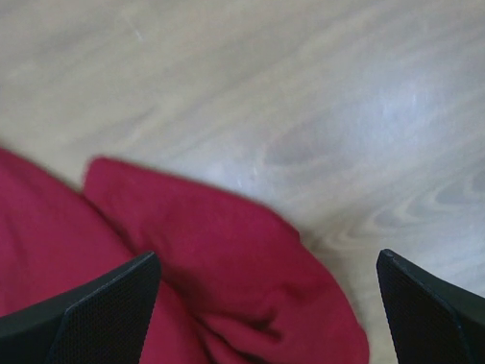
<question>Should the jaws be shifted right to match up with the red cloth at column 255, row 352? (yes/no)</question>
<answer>No</answer>
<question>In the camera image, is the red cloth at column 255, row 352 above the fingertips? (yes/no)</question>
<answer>No</answer>
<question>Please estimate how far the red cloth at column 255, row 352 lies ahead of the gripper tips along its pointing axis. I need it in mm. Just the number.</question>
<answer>10</answer>
